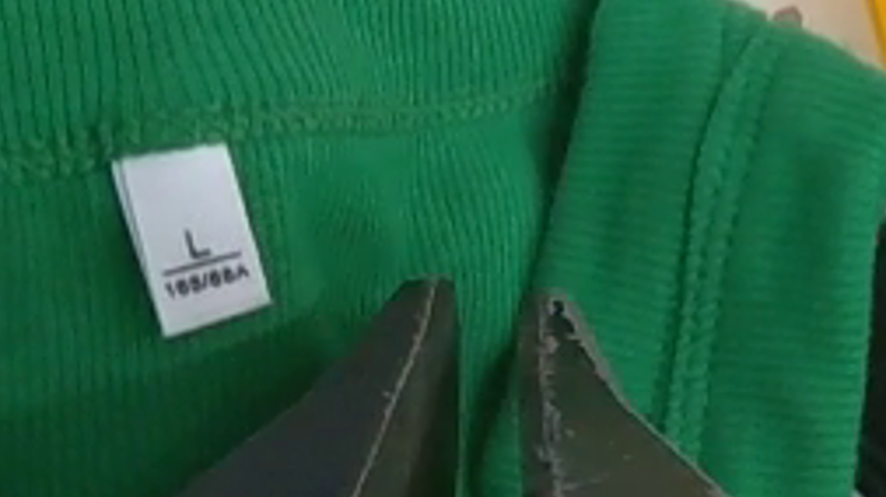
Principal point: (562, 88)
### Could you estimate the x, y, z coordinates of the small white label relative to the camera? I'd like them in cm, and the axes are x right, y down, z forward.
(-3.9, 1.1, 13.9)

